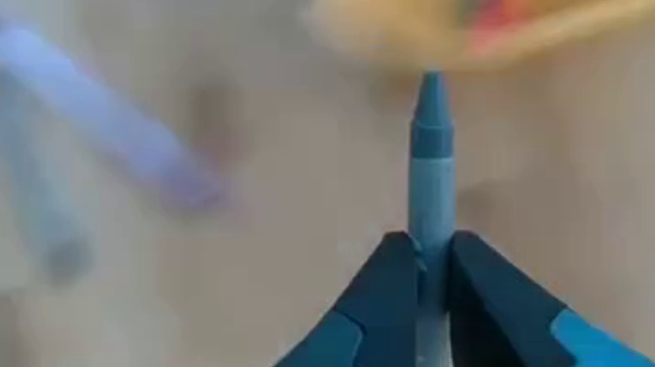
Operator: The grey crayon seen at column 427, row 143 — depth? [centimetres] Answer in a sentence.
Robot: The grey crayon seen at column 427, row 143 sits 9.9 cm from the camera.
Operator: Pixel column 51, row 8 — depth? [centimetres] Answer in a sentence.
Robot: Pixel column 51, row 8 sits 25.0 cm from the camera.
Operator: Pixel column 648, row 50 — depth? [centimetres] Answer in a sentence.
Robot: Pixel column 648, row 50 sits 20.7 cm from the camera.
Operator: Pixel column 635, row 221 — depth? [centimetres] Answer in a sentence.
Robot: Pixel column 635, row 221 sits 20.5 cm from the camera.
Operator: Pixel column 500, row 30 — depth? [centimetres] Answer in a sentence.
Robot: Pixel column 500, row 30 sits 21.6 cm from the camera.
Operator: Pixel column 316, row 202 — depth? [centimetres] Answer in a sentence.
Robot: Pixel column 316, row 202 sits 22.6 cm from the camera.
